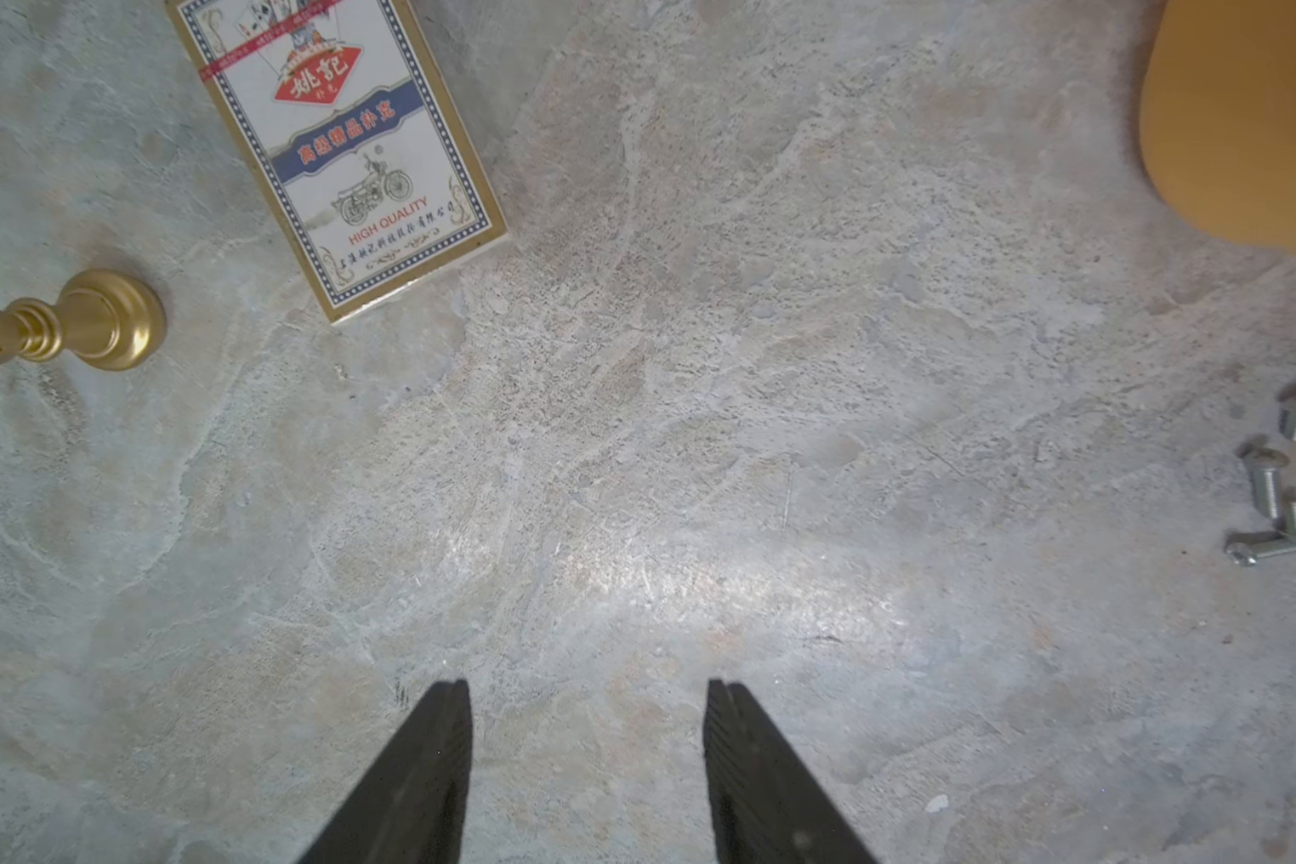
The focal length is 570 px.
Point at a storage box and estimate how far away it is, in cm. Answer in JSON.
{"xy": [304, 40], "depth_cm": 14.7}
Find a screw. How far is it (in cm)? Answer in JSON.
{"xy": [1262, 462], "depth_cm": 18.7}
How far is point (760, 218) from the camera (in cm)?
17.3
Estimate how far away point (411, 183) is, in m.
0.154
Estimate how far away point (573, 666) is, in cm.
20.3
